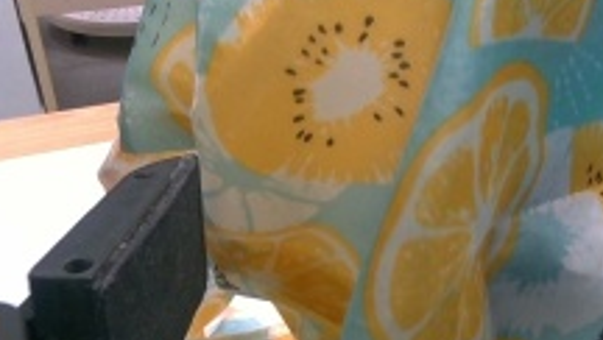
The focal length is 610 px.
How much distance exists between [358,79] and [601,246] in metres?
0.056

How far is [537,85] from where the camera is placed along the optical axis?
10.6 cm

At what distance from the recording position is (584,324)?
122 millimetres

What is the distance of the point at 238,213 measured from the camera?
0.349 ft

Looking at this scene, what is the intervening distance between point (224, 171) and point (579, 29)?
71mm

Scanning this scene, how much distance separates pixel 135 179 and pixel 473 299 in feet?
0.188

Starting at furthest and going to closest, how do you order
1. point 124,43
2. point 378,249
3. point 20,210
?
point 124,43 → point 20,210 → point 378,249

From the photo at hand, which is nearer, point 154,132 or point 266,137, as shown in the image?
point 266,137

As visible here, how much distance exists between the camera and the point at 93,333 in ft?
0.230

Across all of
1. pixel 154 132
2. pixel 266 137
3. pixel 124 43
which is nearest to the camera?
pixel 266 137

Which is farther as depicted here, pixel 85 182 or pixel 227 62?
pixel 85 182

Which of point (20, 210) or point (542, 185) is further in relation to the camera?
point (20, 210)

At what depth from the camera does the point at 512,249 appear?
0.373 ft

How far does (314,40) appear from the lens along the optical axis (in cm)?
11.1

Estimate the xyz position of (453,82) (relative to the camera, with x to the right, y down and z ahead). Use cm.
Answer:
(2.4, -1.4, 9.4)

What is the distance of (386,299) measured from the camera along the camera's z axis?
0.092 metres

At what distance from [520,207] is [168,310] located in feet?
0.219

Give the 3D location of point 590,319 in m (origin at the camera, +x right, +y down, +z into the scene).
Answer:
(0.060, 0.031, 0.122)

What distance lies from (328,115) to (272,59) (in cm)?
1.9

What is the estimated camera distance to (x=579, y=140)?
0.387 feet

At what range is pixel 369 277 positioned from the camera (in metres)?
0.093

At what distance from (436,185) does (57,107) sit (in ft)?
5.195

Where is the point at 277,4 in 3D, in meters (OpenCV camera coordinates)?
(-0.004, -0.026, 0.094)
